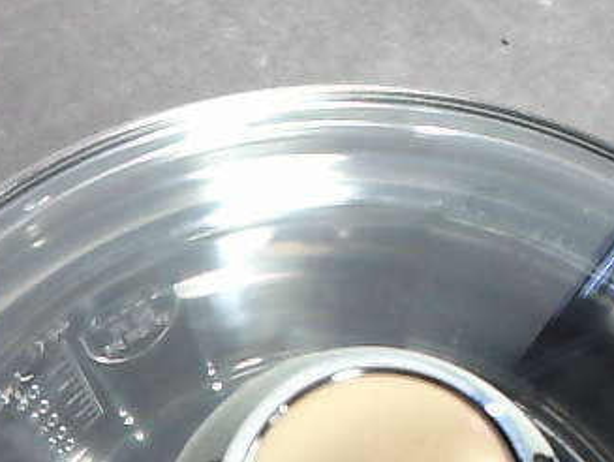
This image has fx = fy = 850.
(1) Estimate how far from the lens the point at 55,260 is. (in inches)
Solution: 7.0 inches or so.
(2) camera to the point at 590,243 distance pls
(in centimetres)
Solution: It's about 17.4 centimetres away.
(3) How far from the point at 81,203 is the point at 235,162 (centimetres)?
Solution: approx 3.2 centimetres
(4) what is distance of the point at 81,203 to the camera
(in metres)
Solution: Its depth is about 0.179 metres.
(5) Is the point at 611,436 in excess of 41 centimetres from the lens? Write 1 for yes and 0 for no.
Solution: 0
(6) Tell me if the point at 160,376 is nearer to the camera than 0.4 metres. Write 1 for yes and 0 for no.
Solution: 1
